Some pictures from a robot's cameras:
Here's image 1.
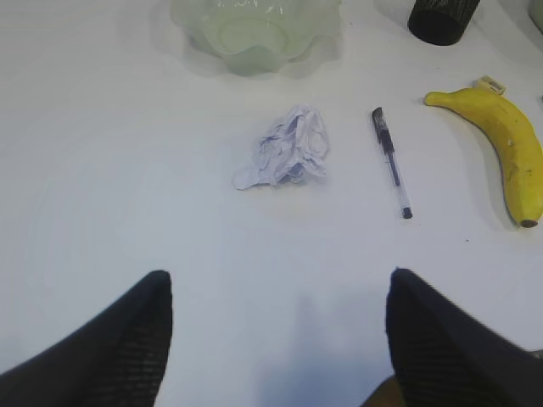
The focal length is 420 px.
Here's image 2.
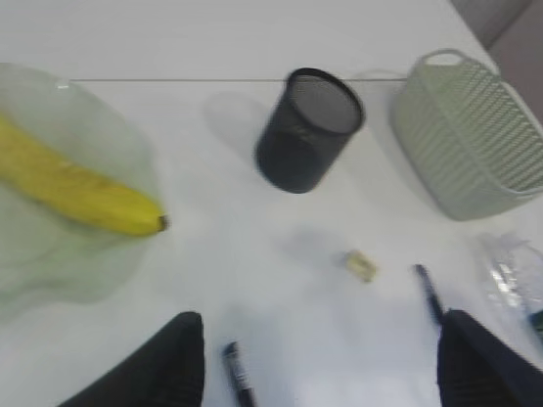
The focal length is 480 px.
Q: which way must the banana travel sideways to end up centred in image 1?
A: left
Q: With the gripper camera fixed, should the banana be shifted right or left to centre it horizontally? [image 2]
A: right
